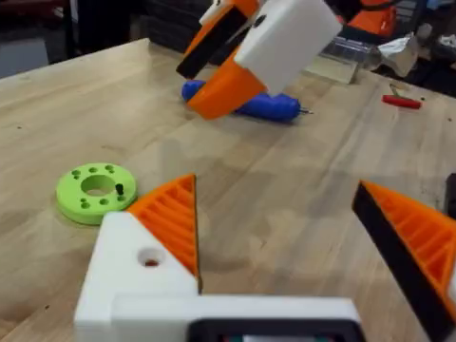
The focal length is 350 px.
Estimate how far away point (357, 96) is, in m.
0.764
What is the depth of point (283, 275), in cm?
35.3
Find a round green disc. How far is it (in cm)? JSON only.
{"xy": [89, 186], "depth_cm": 40.5}
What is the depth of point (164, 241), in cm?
12.7
